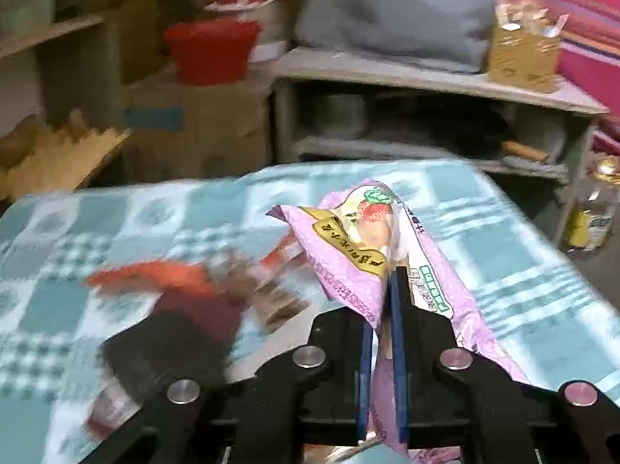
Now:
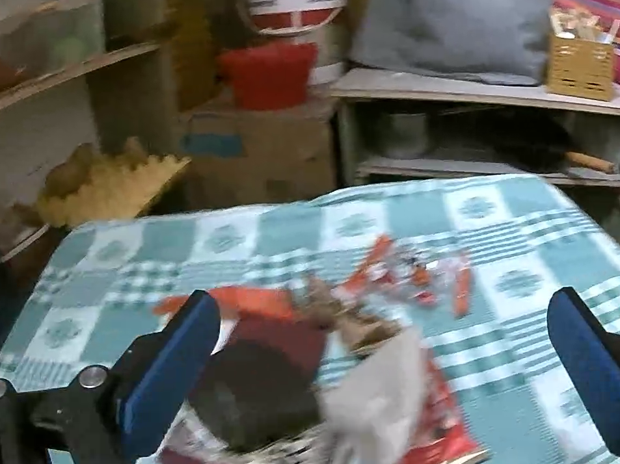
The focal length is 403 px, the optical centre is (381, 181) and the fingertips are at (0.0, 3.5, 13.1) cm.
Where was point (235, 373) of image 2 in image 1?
[152, 344]
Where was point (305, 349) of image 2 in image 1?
[221, 324]
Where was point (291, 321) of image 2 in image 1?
[209, 296]
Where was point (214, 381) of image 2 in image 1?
[134, 351]
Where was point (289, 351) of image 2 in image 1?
[206, 325]
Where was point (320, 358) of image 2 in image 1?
[235, 333]
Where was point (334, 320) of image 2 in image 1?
[250, 296]
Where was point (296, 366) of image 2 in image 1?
[211, 340]
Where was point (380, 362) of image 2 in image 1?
[283, 337]
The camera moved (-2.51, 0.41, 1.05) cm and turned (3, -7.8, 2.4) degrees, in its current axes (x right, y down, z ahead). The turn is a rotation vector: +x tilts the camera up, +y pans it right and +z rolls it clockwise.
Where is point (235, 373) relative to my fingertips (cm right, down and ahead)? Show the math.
Same point in image 1: (152, 344)
Lens distortion: too large to triangulate
Depth: about 20.7 cm
Right of the camera: about -8.6 cm
Down from the camera: about 11.3 cm
From the fingertips = (right, down, depth) - fingertips = (-8.6, 11.3, 20.7) - (0.0, 3.5, 13.1) = (-8.6, 7.8, 7.6) cm
Between the fingers? no
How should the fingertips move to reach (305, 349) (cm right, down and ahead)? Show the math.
Same point in image 1: (221, 324)
Lens distortion: too large to triangulate
Depth: about 30.5 cm
Right of the camera: about -6.2 cm
Down from the camera: about 13.8 cm
From the fingertips = (right, down, depth) - fingertips = (-6.2, 13.8, 30.5) - (0.0, 3.5, 13.1) = (-6.2, 10.3, 17.4) cm
Between the fingers? no
